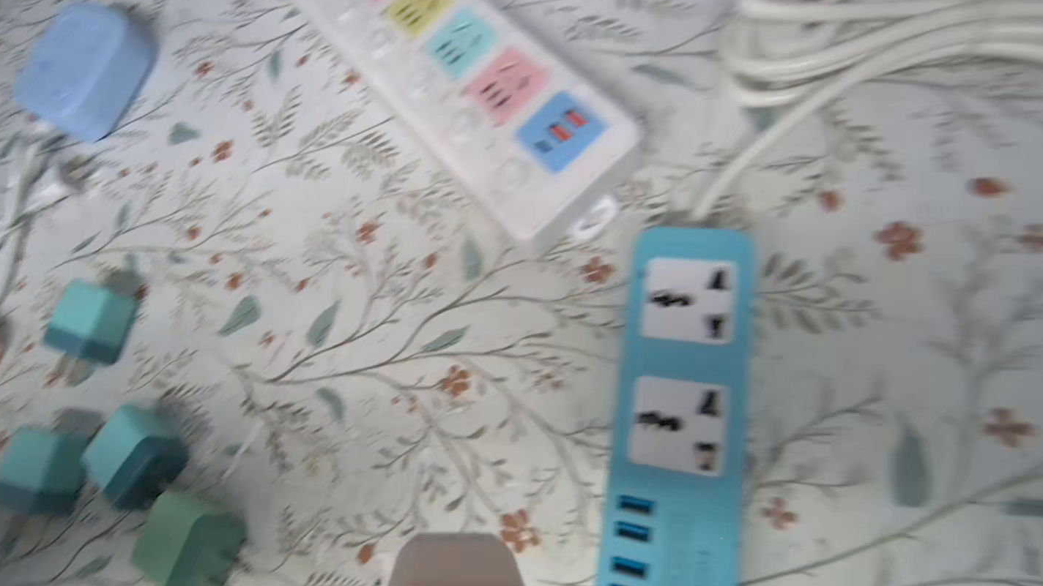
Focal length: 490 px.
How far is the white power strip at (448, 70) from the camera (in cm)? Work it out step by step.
Real size ≈ 7.7 cm
Endpoints: (400, 119), (503, 16)
Size in pixels = √((503 − 400)² + (119 − 16)²) = 146 px
Distance = focal length × real size ÷ size in pixels = 490 × 7.7 ÷ 146 = 25.8 cm
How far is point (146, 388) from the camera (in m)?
0.321
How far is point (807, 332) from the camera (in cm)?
21.8
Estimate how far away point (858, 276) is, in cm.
21.7
